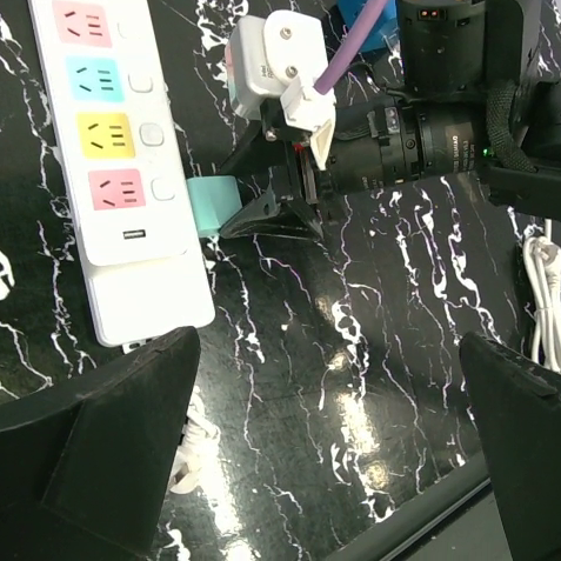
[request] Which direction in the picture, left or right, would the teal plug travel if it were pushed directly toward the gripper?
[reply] right
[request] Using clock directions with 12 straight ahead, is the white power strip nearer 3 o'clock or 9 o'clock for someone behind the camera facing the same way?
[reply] 9 o'clock
